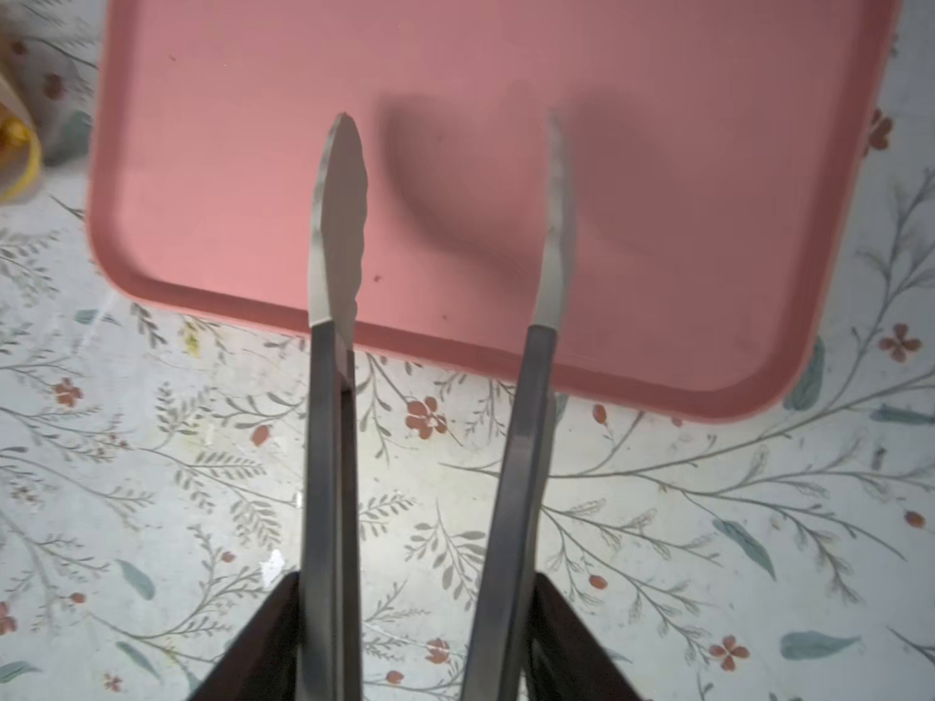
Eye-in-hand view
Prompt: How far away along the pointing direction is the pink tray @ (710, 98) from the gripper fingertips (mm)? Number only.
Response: 130

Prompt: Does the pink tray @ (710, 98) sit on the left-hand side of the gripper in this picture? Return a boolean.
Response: false

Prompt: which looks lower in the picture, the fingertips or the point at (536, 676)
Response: the point at (536, 676)

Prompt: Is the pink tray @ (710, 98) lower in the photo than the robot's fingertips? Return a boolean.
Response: false

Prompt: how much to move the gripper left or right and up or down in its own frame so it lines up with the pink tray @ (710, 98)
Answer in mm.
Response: right 115; up 102

